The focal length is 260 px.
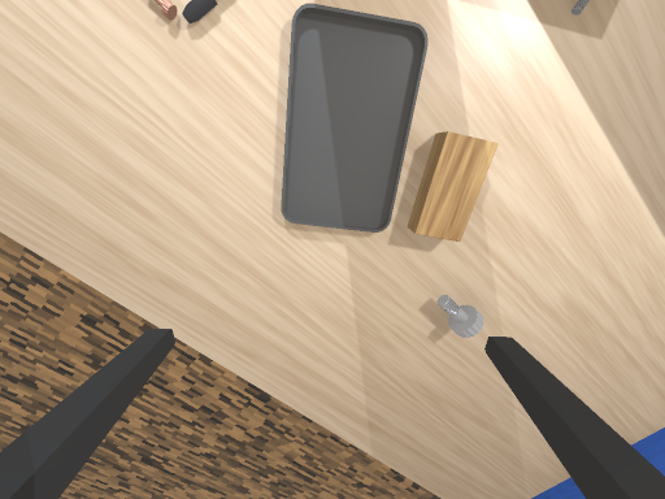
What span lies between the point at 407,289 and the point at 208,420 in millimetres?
1520

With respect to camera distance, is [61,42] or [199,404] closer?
[61,42]

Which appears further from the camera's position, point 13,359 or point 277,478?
point 277,478

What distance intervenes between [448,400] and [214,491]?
192.4 centimetres

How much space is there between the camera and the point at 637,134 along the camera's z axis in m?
0.265

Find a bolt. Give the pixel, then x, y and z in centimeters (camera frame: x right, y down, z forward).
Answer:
[464, 319], at (15.7, 8.3, 30.6)

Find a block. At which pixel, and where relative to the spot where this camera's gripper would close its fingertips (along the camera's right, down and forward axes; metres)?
(451, 185), offset (0.115, -0.088, 0.175)

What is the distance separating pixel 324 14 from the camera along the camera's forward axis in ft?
0.713

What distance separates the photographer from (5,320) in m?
1.087

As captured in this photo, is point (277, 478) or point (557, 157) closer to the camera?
point (557, 157)

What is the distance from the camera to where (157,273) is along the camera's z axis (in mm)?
299

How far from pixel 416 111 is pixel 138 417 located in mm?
1814

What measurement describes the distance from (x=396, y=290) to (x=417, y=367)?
13.2 centimetres

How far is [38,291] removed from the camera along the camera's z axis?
104.6 centimetres

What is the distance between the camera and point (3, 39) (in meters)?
0.217

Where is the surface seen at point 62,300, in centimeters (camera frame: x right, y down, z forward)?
(-111.5, 21.2, 106.5)

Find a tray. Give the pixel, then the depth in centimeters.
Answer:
(348, 116), 24.6 centimeters

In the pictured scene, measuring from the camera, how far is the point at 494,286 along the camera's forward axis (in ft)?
1.060

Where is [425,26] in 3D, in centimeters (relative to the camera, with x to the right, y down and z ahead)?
(8.1, -19.5, 22.6)

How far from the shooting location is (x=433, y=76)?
239 millimetres
